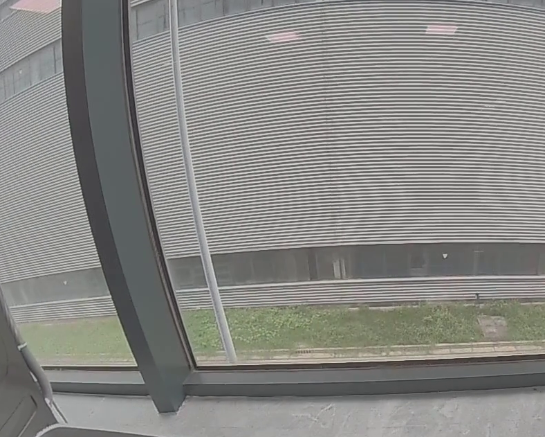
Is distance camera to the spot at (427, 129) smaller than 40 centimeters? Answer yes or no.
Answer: no
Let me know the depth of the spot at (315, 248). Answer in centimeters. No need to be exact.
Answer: It's 93 centimeters away.
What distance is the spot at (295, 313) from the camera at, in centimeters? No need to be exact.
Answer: 98 centimeters, roughly.
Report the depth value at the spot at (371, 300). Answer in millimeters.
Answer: Looks like 915 millimeters.
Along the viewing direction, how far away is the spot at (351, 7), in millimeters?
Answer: It's roughly 796 millimeters from the lens.
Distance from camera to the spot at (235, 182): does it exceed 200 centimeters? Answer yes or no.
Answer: no
